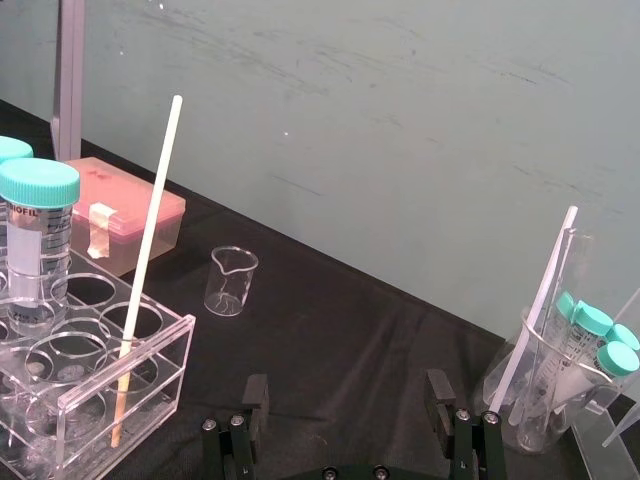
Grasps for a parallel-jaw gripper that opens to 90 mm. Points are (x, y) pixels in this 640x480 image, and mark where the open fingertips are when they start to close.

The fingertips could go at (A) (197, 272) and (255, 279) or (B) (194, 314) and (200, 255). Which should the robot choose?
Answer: A

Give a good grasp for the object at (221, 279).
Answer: [[195, 287], [255, 281]]

